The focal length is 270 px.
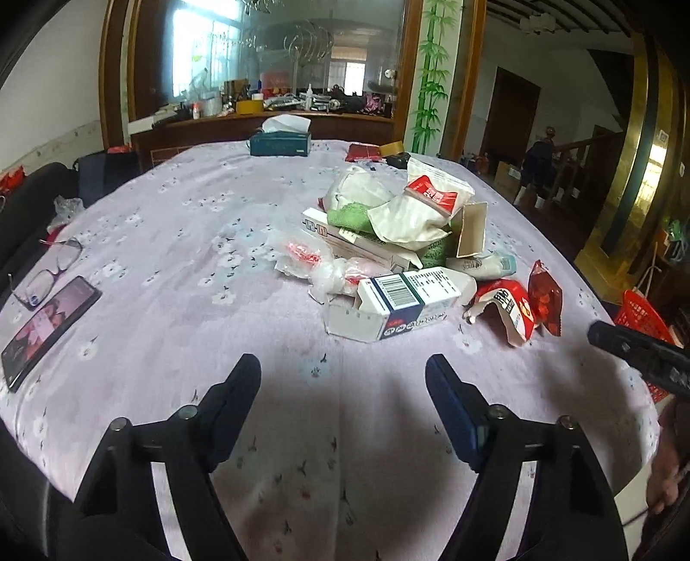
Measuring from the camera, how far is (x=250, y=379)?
0.097m

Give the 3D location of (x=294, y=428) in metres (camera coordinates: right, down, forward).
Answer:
(-0.029, 0.083, 0.139)

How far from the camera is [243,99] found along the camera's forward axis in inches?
33.57

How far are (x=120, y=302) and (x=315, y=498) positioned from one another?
0.243 meters

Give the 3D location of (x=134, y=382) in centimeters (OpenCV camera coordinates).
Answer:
(-15.2, 6.9, 13.9)

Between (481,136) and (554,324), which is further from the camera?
(481,136)

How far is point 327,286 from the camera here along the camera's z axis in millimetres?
209

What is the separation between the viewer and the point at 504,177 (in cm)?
290.5

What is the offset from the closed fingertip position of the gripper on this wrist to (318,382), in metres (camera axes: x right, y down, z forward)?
(-0.016, 0.027, 0.036)

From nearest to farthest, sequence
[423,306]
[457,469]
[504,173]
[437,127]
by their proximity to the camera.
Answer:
1. [457,469]
2. [423,306]
3. [437,127]
4. [504,173]

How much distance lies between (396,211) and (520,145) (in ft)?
17.393

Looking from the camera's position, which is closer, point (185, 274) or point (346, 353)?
point (346, 353)

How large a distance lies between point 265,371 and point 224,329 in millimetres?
51

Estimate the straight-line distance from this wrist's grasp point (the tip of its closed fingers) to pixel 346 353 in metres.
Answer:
0.057

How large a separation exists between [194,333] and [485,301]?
0.236 meters

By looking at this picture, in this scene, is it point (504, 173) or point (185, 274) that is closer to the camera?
point (185, 274)

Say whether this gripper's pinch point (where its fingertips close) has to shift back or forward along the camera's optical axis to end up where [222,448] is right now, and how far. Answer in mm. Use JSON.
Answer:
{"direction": "back", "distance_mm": 65}

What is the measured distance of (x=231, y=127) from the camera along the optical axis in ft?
2.664

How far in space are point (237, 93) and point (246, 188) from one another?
33.28 inches

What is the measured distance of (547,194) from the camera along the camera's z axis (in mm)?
2336

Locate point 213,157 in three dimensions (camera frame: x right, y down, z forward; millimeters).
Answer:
(-337, -338, 572)

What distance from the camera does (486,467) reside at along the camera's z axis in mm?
48

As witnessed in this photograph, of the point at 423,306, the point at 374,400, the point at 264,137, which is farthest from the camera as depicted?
the point at 264,137

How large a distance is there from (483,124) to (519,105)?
91.9 cm

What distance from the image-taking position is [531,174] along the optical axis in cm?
227.7

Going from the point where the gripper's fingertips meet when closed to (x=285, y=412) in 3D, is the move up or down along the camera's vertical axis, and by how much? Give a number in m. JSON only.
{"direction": "down", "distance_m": 0.042}

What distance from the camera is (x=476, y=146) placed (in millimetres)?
3794
